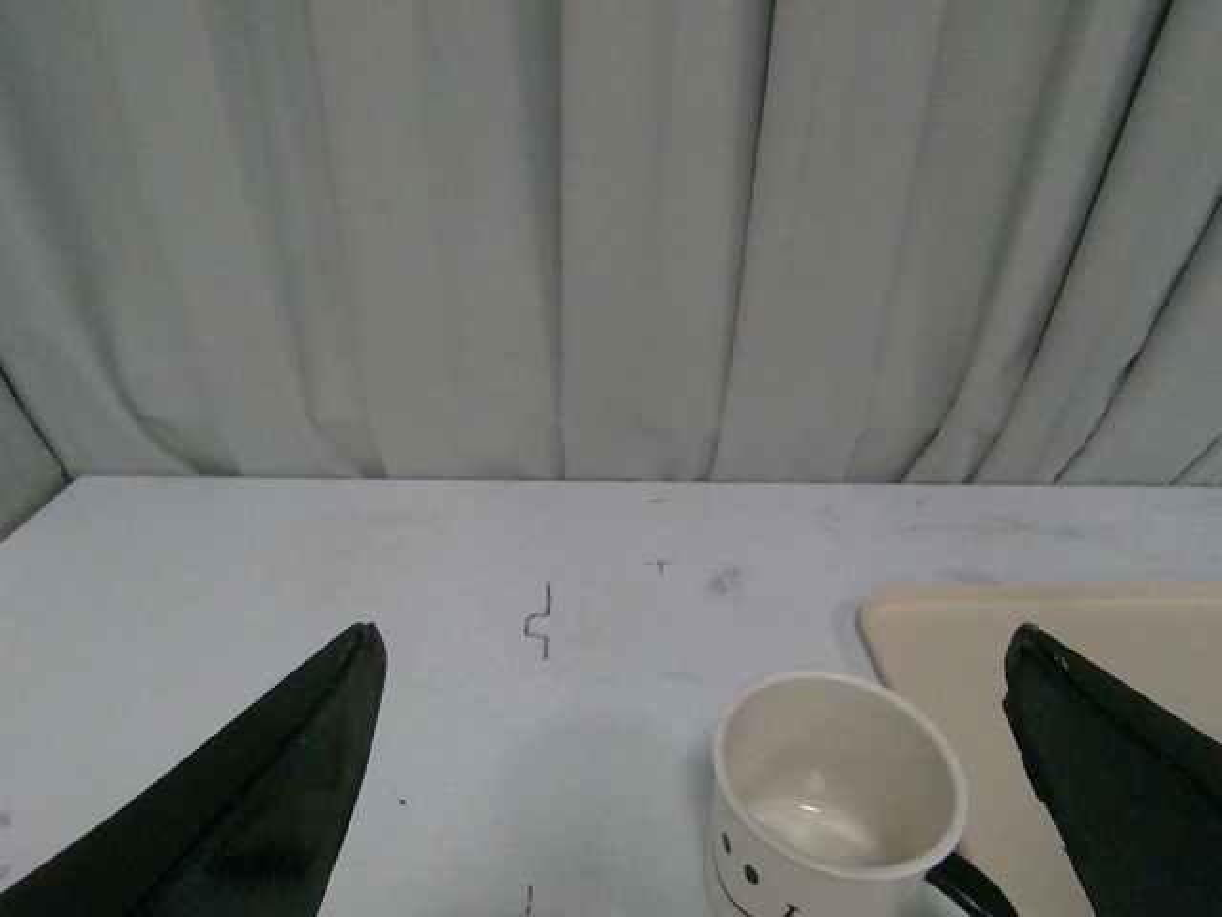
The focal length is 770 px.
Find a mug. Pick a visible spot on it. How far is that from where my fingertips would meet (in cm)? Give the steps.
Where the fingertips would meet: at (676, 630), depth: about 10.2 cm
Mug: at (837, 812), depth: about 36.6 cm
Forward = object depth - fingertip depth = 36.6 - 10.2 = 26.4 cm
Right of the fingertips: about 10.1 cm
Down from the fingertips: about 14.4 cm
Straight-line distance = sqrt(forward^2 + right^2 + down^2) = sqrt(26.4^2 + 10.1^2 + 14.4^2) = 31.7 cm
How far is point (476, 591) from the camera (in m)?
0.510
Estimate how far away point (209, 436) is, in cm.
60.0
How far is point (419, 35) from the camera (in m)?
0.427
